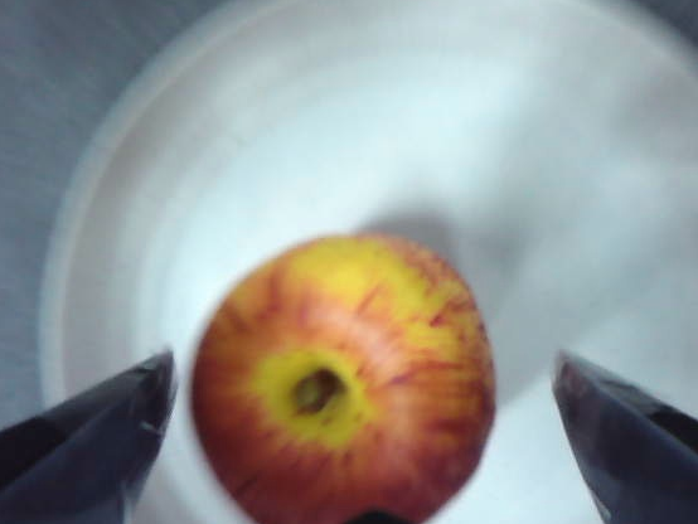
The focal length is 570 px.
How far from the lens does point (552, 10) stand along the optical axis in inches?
5.62

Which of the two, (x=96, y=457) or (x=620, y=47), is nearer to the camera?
(x=96, y=457)

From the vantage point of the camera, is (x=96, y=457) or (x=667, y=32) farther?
(x=667, y=32)

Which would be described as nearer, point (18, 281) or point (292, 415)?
point (292, 415)

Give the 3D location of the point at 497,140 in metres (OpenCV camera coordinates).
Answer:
(0.043, -0.036, 0.164)

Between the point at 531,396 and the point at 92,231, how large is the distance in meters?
0.134

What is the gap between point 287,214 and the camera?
0.572ft

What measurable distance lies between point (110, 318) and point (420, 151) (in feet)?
0.339

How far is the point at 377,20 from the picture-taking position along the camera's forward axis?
0.155 m

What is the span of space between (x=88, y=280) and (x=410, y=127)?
4.04 inches

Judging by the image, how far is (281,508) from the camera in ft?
0.364

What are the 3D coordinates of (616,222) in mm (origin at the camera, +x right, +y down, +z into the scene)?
(77, -11, 161)

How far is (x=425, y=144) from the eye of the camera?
0.552 feet

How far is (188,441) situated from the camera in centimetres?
17.7

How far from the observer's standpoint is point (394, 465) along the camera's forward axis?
4.22 inches

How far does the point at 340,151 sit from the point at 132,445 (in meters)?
0.100

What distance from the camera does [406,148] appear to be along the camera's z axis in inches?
6.66

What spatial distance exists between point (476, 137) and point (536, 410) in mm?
82

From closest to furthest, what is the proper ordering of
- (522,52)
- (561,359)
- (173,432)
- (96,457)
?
(96,457), (561,359), (522,52), (173,432)

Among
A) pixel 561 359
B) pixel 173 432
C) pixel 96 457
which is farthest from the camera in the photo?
pixel 173 432

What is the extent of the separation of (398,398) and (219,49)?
0.385 feet

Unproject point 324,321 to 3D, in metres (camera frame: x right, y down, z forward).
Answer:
(-0.005, 0.011, 0.107)

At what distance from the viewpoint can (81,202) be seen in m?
0.156
